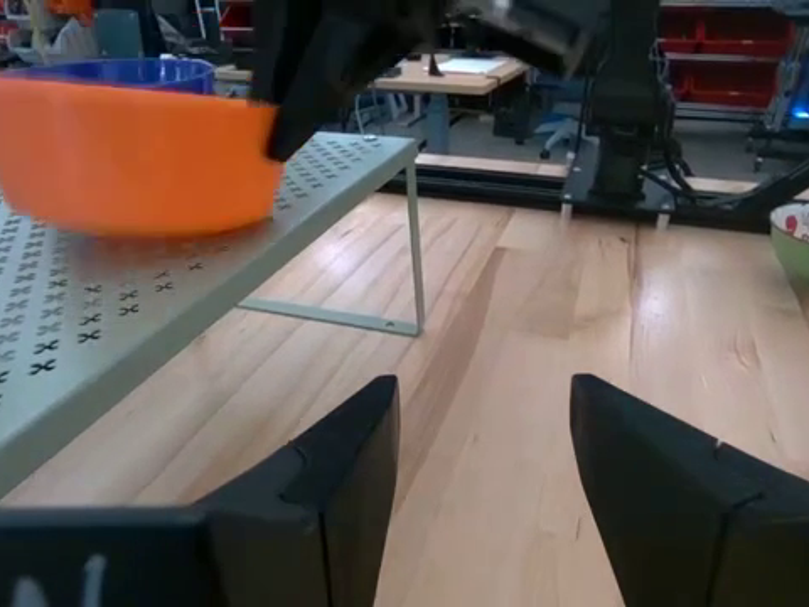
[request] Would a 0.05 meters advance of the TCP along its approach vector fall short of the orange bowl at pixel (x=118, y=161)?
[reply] Yes
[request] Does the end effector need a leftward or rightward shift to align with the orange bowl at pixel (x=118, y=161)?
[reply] Left, as far as I can tell.
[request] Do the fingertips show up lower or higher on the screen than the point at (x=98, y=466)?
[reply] The fingertips are higher in the picture.
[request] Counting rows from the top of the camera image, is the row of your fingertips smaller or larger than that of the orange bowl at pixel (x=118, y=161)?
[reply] The row number is larger for the fingertips.
